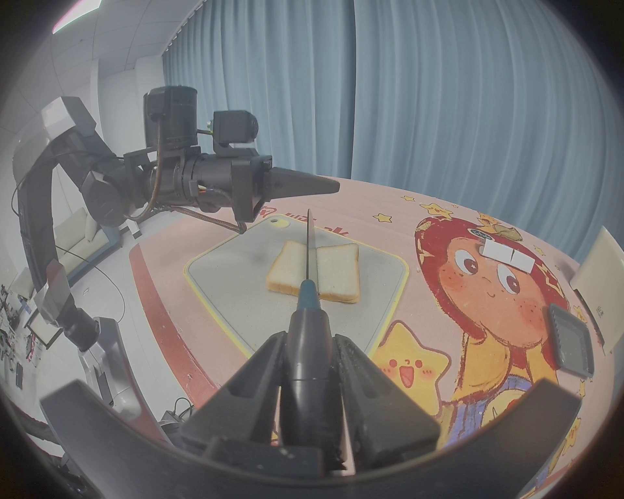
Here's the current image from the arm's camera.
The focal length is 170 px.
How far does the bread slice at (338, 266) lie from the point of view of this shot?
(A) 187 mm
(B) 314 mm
(A) 187 mm
